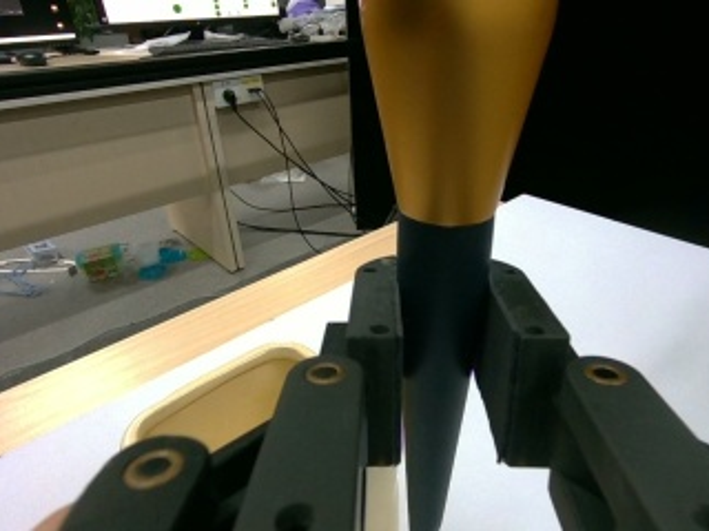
Pixel x=229, y=136 — depth?

About 1.61 m

depth check: pixel x=289, y=330 vs pixel x=481, y=80, which is farther

Pixel x=289, y=330

What's the camera's distance to pixel x=333, y=153?

About 1.90 m

What is the distance between the camera and pixel x=331, y=383?

About 0.07 m

Can you tell how far pixel x=151, y=242 is from the camera?

About 2.03 m

